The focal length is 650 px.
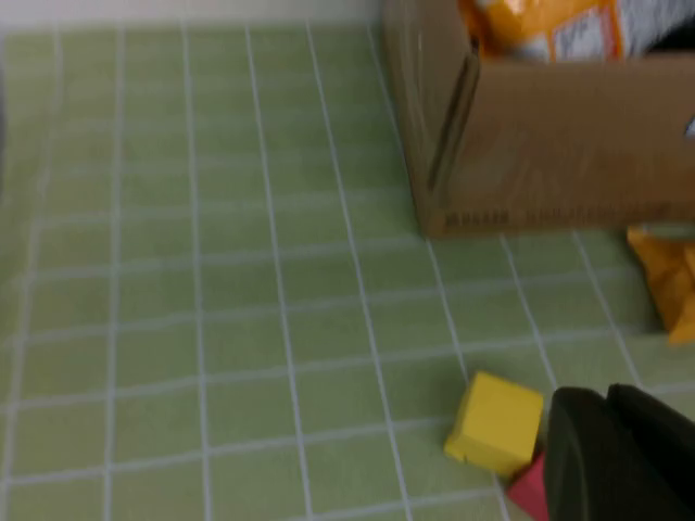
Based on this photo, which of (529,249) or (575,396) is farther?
(529,249)

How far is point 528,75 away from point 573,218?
139 millimetres

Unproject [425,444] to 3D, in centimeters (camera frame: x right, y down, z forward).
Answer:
(4.4, 9.5, 35.6)

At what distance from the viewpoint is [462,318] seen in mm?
400

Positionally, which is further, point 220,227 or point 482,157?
point 220,227

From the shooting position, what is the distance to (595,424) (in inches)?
3.73

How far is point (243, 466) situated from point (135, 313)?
11.4cm

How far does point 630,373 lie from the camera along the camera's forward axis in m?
0.387

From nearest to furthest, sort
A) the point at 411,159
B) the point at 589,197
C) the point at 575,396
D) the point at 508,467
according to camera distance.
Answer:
the point at 575,396
the point at 508,467
the point at 589,197
the point at 411,159

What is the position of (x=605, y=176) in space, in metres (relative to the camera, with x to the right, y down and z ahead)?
(0.149, -0.053, 0.376)

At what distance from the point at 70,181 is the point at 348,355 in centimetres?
22.2

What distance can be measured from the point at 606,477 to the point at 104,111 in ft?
1.536

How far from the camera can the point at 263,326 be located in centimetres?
38.8

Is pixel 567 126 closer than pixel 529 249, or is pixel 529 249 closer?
pixel 567 126

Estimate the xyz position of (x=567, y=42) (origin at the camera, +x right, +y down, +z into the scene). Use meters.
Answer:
(0.109, -0.111, 0.323)

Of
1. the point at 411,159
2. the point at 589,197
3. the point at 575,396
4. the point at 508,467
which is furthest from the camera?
the point at 411,159

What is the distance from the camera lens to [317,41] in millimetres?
534

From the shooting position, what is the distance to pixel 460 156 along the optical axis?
1.155ft

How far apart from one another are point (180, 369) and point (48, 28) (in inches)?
12.72

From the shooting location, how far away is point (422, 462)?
0.350 m

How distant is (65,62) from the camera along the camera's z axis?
1.654 feet

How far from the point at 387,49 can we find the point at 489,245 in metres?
0.189

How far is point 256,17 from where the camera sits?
21.00 inches
